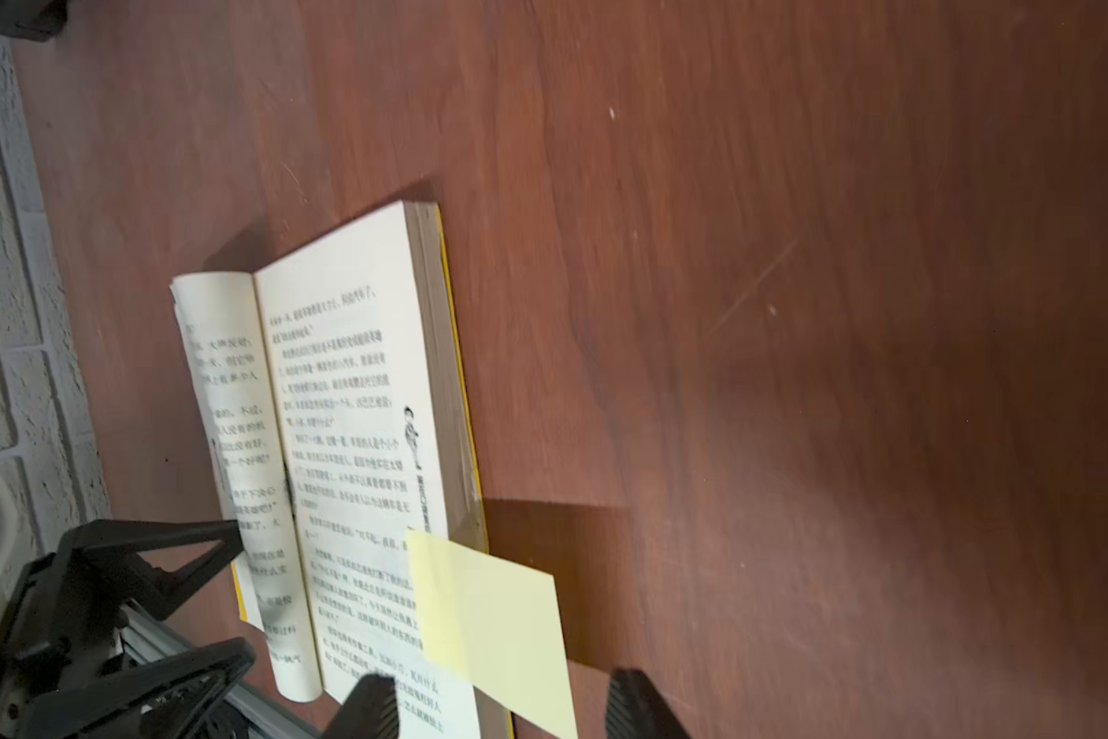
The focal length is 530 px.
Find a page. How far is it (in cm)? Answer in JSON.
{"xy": [213, 298], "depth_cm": 25.5}
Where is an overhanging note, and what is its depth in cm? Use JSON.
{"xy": [486, 603], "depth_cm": 18.9}
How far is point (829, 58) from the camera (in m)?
0.11
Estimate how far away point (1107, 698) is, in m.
0.10
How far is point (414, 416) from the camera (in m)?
0.20
